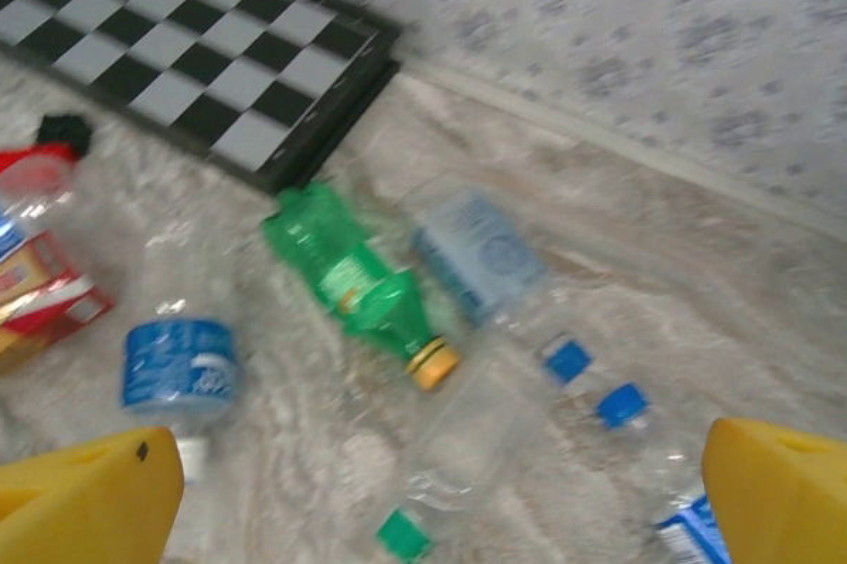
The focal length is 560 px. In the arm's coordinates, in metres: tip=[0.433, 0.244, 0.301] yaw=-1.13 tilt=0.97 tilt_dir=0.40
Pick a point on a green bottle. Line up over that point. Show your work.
Green bottle: pixel (351, 279)
Spot straight below the gripper: (421, 524)
Error right in the image ~ -0.043 m
Error up in the image ~ 0.135 m
Image right, in the arm's axes = (cos(yaw), sin(yaw)) = (cos(-1.13), sin(-1.13)) = (0.427, -0.904)
Image up, in the arm's axes = (-sin(yaw), cos(yaw)) = (0.904, 0.427)
Move = error right * image right + error up * image up = -0.043 * (0.427, -0.904) + 0.135 * (0.904, 0.427) = (0.104, 0.097) m
Target = tip + move = (0.433, 0.244) + (0.104, 0.097) = (0.537, 0.341) m
Length of the move = sqrt(0.104**2 + 0.097**2) = 0.142 m
Lined up before moving (within 0.02 m)? 0.142 >= 0.02, so no
